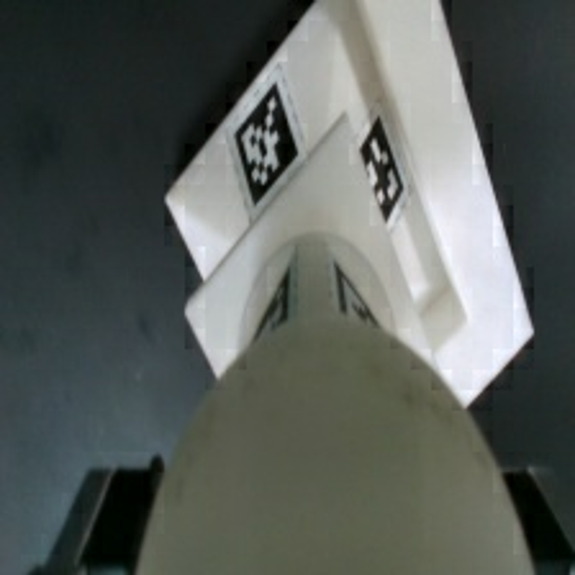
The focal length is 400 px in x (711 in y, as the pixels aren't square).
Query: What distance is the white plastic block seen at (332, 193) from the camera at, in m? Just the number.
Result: 0.111
